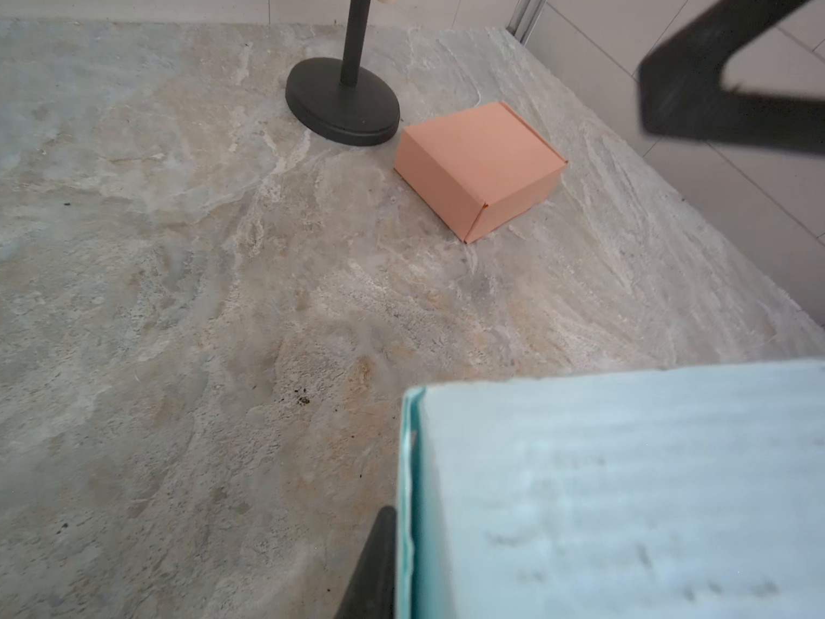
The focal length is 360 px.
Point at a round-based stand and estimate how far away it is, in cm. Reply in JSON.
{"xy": [352, 114], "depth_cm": 35.1}
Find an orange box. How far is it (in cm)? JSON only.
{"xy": [479, 164], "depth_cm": 32.6}
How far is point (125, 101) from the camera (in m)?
0.29
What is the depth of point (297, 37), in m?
0.42
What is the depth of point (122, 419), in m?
0.19
